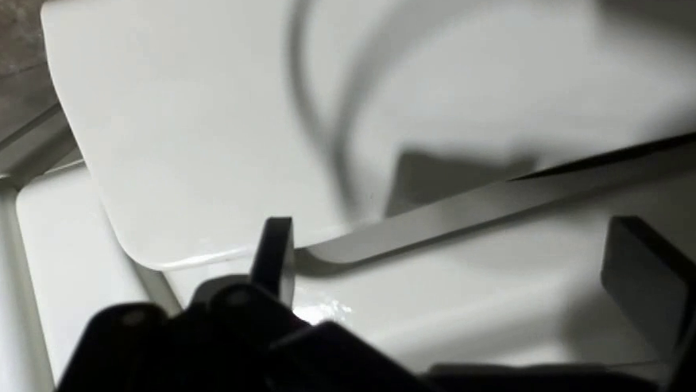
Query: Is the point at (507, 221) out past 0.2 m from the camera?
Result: Yep.
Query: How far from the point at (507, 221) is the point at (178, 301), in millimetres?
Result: 167 mm.
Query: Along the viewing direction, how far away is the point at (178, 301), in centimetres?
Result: 29.2 cm.
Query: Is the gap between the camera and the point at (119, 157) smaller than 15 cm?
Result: Nope.
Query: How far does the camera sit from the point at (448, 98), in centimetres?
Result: 24.1 cm.
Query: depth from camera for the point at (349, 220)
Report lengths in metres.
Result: 0.251 m.
